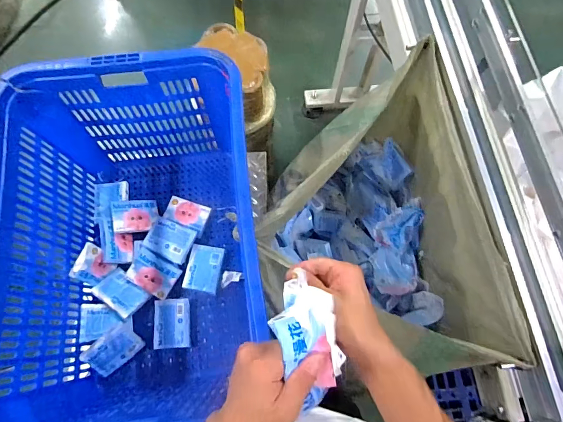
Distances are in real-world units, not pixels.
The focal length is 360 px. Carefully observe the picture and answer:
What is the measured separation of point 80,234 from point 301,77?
88.01 inches

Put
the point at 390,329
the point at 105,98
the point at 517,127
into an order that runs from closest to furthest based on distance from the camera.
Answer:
the point at 390,329, the point at 517,127, the point at 105,98

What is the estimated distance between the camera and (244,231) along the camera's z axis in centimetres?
64.0

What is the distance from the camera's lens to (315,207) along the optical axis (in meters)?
0.924

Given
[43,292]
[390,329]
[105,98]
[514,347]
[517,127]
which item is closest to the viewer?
[514,347]

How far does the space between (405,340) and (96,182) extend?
960 mm

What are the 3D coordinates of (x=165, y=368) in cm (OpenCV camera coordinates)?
(-30.4, 41.5, 94.6)

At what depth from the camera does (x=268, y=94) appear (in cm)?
118.4

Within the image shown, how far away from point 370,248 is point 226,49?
2.331 feet

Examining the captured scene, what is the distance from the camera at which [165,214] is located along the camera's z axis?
1040 millimetres

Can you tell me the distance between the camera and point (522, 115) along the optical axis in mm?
697

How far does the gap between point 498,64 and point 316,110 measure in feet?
4.144

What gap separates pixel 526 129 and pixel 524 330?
1.252 feet

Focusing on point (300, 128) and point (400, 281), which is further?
point (300, 128)

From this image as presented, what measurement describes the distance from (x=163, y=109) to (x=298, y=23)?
205.9cm

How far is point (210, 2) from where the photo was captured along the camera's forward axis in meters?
2.504

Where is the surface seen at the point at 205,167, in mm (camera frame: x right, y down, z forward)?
(-235, -135, 1116)

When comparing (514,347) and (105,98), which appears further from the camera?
(105,98)

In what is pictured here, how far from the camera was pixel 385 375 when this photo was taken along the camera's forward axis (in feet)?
1.288

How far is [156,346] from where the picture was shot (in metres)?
0.928

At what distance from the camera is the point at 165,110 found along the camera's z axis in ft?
3.075

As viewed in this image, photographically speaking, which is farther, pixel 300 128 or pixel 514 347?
pixel 300 128

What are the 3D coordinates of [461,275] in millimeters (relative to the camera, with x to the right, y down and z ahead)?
(354, 127, 708)
